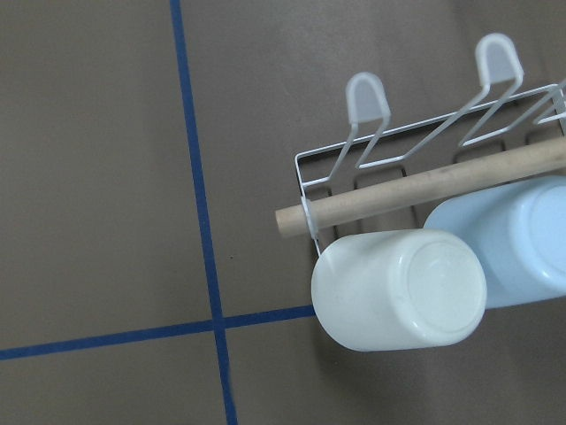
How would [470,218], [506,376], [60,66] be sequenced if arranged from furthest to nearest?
[60,66]
[506,376]
[470,218]

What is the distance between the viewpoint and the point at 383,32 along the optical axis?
0.37 metres

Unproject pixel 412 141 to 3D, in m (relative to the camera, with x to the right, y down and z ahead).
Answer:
(0.112, -0.061, 0.356)

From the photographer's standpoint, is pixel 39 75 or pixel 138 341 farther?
pixel 39 75

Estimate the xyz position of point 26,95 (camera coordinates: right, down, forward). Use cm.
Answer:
(-25.2, -11.4, 39.9)

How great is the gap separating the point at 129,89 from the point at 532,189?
345mm

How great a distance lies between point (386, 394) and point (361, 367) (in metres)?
0.03

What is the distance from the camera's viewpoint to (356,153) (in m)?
0.36

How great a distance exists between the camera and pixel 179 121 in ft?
1.25

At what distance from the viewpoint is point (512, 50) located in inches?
7.97

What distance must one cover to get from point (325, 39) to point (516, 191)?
236 millimetres

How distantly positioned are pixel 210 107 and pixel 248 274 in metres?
0.16

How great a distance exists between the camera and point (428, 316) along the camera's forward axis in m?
0.19

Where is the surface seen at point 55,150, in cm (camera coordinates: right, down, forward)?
(-22.0, -5.9, 39.3)

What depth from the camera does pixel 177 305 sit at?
0.37 meters

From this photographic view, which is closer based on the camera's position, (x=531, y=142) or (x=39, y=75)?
(x=531, y=142)

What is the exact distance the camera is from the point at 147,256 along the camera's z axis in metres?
0.38

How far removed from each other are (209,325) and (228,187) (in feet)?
0.41

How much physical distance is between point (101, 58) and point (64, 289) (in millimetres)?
222

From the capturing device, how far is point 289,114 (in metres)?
0.37

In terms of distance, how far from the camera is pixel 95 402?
37.4cm

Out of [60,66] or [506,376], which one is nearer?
[506,376]

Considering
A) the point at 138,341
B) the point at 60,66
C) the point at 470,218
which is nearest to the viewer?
the point at 470,218
